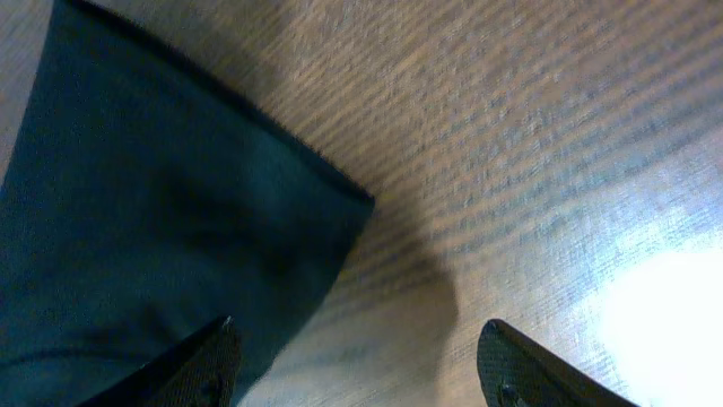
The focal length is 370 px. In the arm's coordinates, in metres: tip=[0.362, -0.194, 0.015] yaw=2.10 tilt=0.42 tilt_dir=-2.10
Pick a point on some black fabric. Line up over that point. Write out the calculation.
Black fabric: at (182, 222)
Going straight down, the gripper lands at: (373, 307)
Error right in the picture ≈ -0.069 m
Error up in the picture ≈ 0.025 m
Picture right, in the arm's axes = (cos(yaw), sin(yaw)) = (cos(2.10), sin(2.10)) = (-0.505, 0.863)
Picture up, in the arm's axes = (-sin(yaw), cos(yaw)) = (-0.863, -0.505)
Move = error right * picture right + error up * picture up = -0.069 * (-0.505, 0.863) + 0.025 * (-0.863, -0.505) = (0.013, -0.072) m
Goal = tip + move = (0.362, -0.194) + (0.013, -0.072) = (0.375, -0.266) m
Distance to move = sqrt(0.013^2 + (-0.072)^2) = 0.073 m
Already lined up (within 0.02 m)? 0.073 >= 0.02, so no
